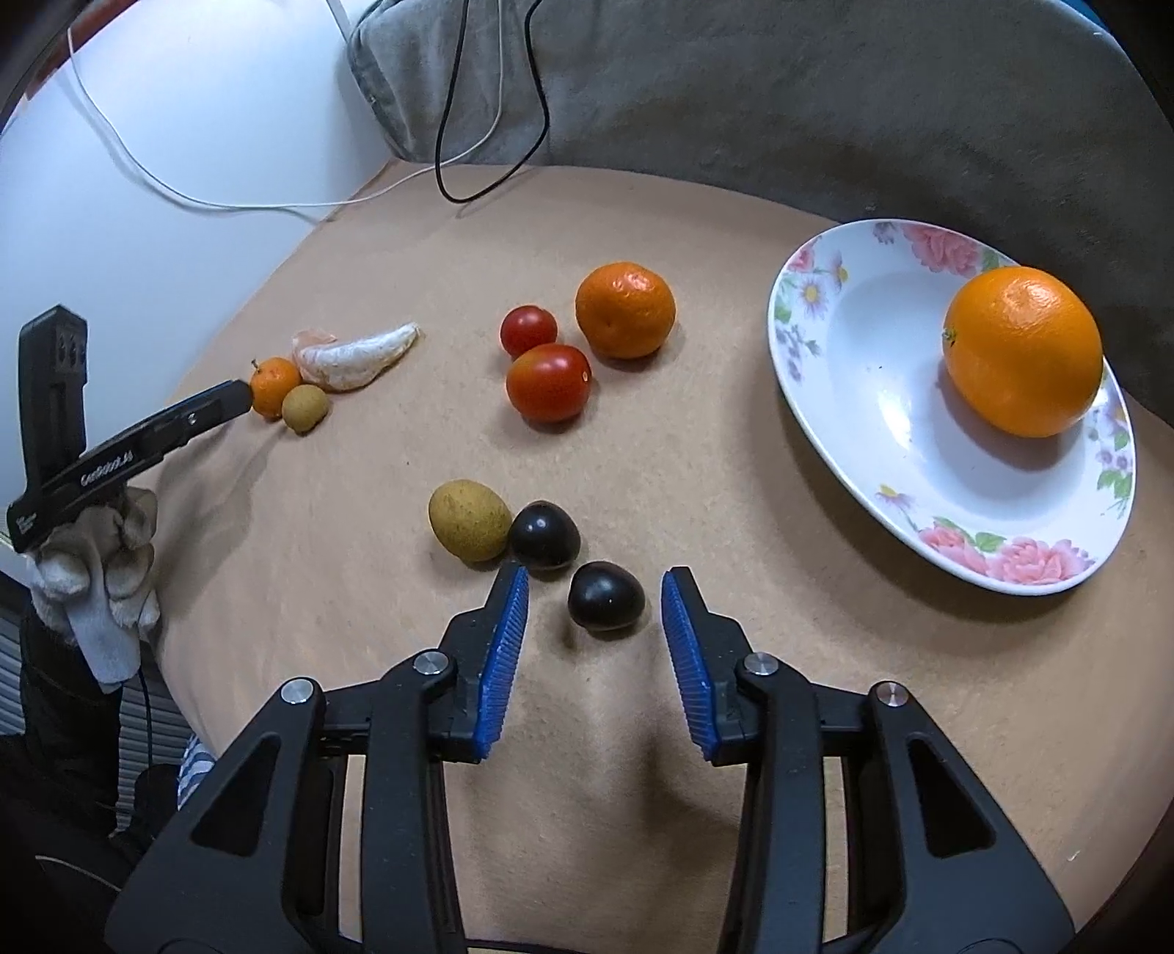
[request] Would you mind estimating how wide the dark fruit at (605,597) is? Roughly is fine.
[reply] about 0.02 meters
[request] From this vantage point, how far off is the dark fruit at (605,597)? Roughly is fine.
[reply] about 0.12 meters
[request] How much distance separates the camera from the floral plate at (894,269)? Roughly is fine.
[reply] about 0.16 meters
